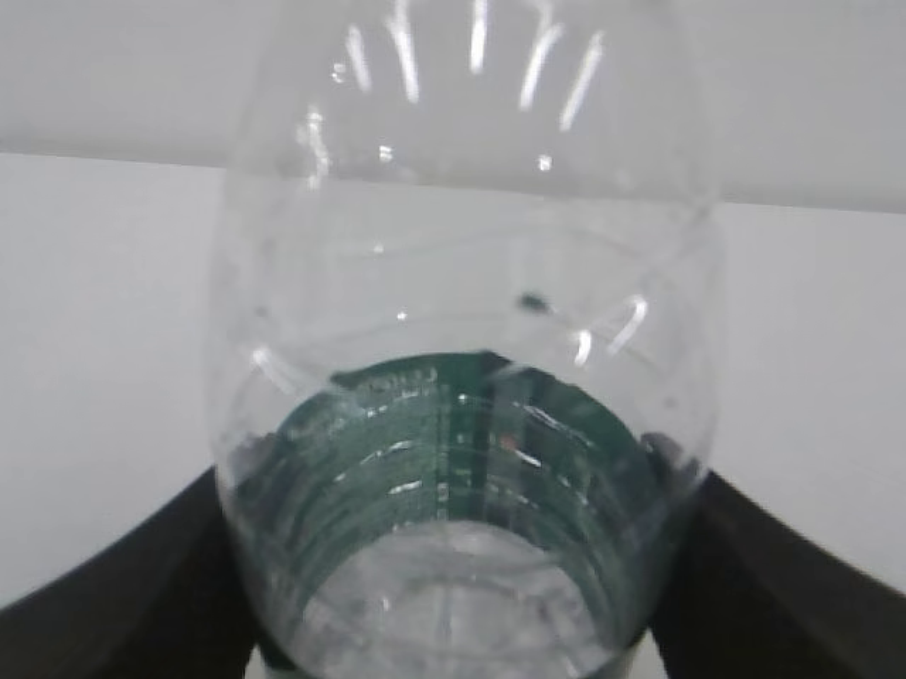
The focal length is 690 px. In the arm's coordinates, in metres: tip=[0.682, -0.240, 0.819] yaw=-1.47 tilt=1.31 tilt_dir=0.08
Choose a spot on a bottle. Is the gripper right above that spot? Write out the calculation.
Bottle: at (499, 159)
Spot straight below the gripper: (428, 640)
Gap right in the picture: about 0.035 m
Gap up in the picture: about 0.250 m
Picture right, in the arm's axes = (cos(yaw), sin(yaw)) = (cos(-1.47), sin(-1.47)) = (0.101, -0.995)
Picture up, in the arm's axes = (-sin(yaw), cos(yaw)) = (0.995, 0.101)
Move = gap right * picture right + gap up * picture up = 0.035 * (0.101, -0.995) + 0.250 * (0.995, 0.101) = (0.252, -0.010) m
Goal = tip + move = (0.682, -0.240) + (0.252, -0.010) = (0.934, -0.250) m
Length of the move = sqrt(0.252^2 + (-0.010)^2) = 0.252 m
Lined up (within 0.02 m)? 0.252 >= 0.02, so no
